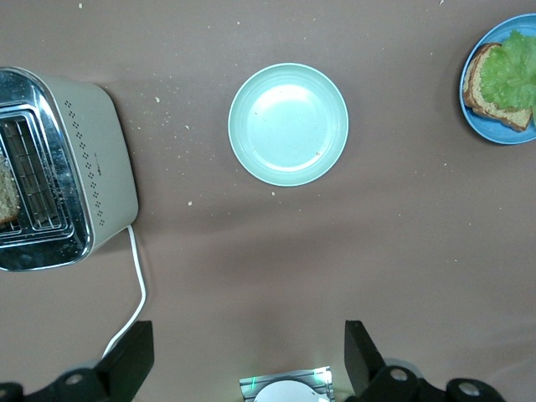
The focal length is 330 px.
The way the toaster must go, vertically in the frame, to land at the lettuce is up.
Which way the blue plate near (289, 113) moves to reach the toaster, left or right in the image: left.
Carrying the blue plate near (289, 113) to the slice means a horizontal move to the right in the frame.
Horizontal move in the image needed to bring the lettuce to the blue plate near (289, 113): left.
